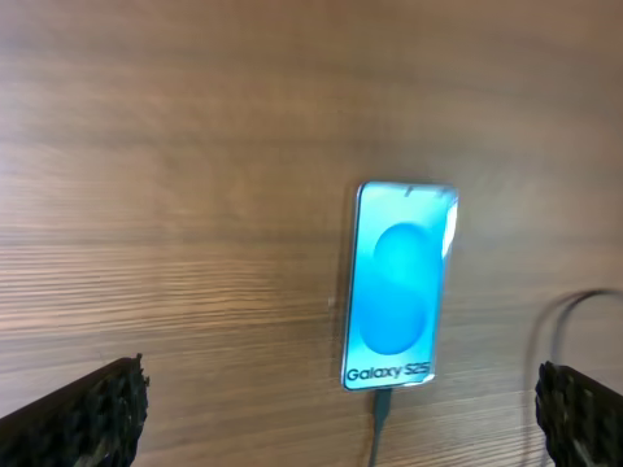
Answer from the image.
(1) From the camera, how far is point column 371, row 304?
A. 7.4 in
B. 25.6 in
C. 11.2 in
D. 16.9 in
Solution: C. 11.2 in
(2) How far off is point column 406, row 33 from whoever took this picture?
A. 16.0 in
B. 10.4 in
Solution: B. 10.4 in
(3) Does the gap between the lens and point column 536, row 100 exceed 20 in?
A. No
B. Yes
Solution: A. No
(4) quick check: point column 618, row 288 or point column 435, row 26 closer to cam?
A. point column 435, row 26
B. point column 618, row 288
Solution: A. point column 435, row 26
